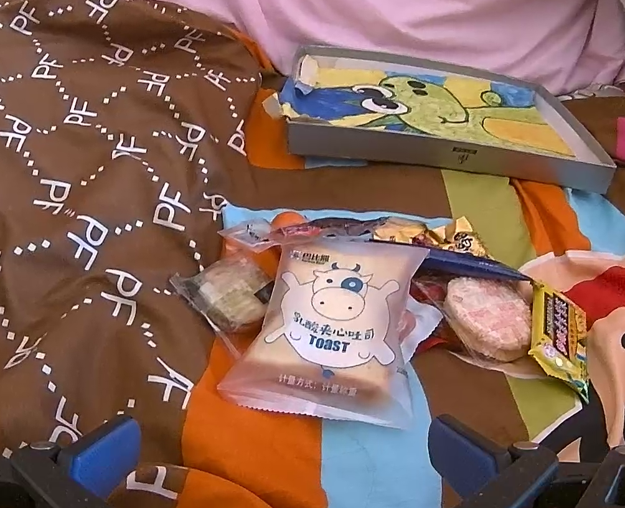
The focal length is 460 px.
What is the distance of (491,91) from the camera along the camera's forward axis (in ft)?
1.994

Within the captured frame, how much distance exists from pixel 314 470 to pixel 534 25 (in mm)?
694

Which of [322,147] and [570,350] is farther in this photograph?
[322,147]

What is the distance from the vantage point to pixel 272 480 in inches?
7.28

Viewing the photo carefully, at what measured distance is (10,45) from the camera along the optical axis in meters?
0.346

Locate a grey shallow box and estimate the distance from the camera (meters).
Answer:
(585, 169), 0.423 meters

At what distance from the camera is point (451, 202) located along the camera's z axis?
1.361ft

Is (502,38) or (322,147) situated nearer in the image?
(322,147)

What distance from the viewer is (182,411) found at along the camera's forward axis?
0.679 feet

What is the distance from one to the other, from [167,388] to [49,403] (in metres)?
0.060

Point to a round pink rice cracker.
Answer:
[488,318]

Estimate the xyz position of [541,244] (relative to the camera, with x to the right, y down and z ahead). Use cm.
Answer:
(20.9, -1.3, 39.0)

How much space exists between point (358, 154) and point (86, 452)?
38.4 centimetres

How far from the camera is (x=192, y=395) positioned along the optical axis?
0.220 m

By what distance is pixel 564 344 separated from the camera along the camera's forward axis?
284 mm

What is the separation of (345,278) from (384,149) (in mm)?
188

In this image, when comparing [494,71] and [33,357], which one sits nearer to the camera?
[33,357]

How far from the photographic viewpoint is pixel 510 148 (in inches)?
16.33

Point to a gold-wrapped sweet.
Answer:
(442,238)

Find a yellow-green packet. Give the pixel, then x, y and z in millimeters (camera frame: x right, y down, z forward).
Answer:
(560, 337), at (175, 53, 290)

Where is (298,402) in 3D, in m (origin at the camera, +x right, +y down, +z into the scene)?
(-0.007, 0.075, 0.228)

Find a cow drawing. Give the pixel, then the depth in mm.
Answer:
(330, 333), 258 mm
